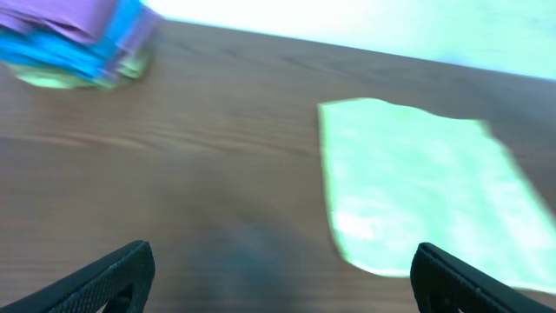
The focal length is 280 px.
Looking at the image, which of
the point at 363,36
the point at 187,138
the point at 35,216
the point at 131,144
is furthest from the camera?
the point at 363,36

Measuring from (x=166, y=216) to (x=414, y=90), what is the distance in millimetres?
501

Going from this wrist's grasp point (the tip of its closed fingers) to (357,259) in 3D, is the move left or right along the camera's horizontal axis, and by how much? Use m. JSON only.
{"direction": "right", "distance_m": 0.074}

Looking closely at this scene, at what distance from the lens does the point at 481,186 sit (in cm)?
38.2

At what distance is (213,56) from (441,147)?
1.282 ft

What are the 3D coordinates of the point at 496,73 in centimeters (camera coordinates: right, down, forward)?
(57.2, -22.0, 73.6)

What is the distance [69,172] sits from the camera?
259 millimetres

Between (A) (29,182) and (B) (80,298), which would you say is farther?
(A) (29,182)

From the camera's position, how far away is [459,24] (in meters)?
0.66

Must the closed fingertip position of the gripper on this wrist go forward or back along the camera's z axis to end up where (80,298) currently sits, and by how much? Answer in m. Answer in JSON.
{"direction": "back", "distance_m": 0.033}

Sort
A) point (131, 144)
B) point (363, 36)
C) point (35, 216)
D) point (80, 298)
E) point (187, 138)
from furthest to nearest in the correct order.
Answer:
point (363, 36) → point (187, 138) → point (131, 144) → point (35, 216) → point (80, 298)

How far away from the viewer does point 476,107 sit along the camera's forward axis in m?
0.56

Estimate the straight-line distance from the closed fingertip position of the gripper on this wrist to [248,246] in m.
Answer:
0.16

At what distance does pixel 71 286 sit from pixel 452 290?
9.3 centimetres

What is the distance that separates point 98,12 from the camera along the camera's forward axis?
0.31 m

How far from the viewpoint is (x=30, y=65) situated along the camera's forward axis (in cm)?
30.6

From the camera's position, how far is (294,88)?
45.5 cm

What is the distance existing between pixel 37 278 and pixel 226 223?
0.14 metres

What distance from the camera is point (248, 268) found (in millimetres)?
236

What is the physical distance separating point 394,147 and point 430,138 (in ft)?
0.27

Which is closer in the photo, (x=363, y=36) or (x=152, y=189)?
(x=152, y=189)

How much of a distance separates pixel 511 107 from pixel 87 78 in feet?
2.53

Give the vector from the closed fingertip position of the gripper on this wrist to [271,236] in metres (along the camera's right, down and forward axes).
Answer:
(-0.007, 0.040, 0.166)

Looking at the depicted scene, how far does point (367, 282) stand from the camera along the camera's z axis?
25.1cm

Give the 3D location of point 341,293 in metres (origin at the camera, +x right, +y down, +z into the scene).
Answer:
(0.053, 0.116, 0.239)

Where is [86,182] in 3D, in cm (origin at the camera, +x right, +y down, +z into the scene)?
(-17.7, 2.3, 25.6)
